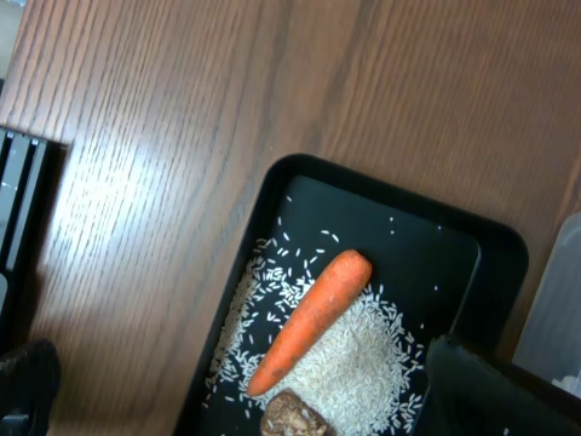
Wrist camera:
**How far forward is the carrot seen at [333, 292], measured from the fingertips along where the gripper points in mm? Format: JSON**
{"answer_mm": 156}

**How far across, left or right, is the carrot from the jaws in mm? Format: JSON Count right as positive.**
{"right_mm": 64}

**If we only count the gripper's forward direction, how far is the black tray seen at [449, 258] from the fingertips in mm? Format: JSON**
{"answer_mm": 184}

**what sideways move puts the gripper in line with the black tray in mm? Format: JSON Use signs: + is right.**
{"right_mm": 158}

